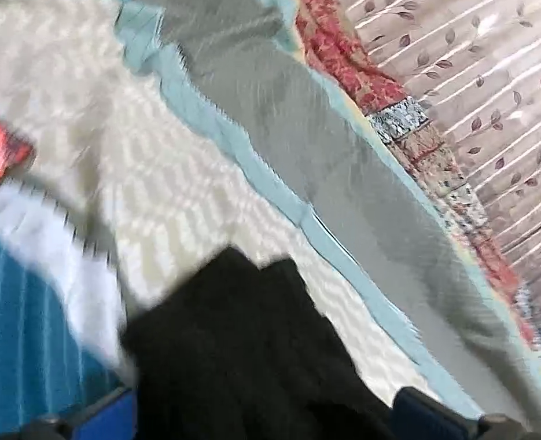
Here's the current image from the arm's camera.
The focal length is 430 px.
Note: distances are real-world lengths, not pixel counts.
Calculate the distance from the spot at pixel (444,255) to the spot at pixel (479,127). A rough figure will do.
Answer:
802 millimetres
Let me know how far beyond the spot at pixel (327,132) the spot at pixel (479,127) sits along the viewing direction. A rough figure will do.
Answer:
631 millimetres
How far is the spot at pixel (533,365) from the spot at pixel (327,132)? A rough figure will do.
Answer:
625 millimetres
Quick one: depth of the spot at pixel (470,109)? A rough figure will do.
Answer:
1272 millimetres
